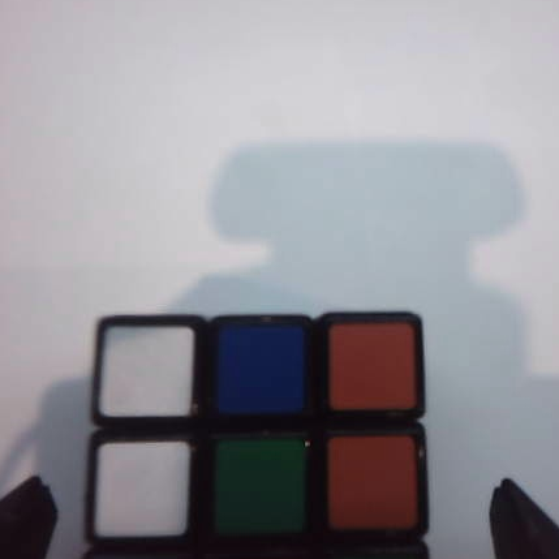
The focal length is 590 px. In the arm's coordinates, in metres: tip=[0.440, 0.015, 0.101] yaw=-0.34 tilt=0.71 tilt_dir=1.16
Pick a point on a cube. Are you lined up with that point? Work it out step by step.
Cube: at (259, 443)
Spot straight below the gripper: (276, 495)
Offset right in the image ≈ -0.003 m
Offset up in the image ≈ 0.008 m
Image right, in the arm's axes = (cos(yaw), sin(yaw)) = (cos(-0.34), sin(-0.34)) = (0.943, -0.333)
Image up, in the arm's axes = (-sin(yaw), cos(yaw)) = (0.333, 0.943)
Move = offset right * image right + offset up * image up = -0.003 * (0.943, -0.333) + 0.008 * (0.333, 0.943) = (0.000, 0.009) m
Goal = tip + move = (0.440, 0.015) + (0.000, 0.009) = (0.440, 0.024) m
Length of the move = sqrt(0.000^2 + 0.009^2) = 0.009 m
Lined up (within 0.02 m)? 0.009 < 0.02, so yes
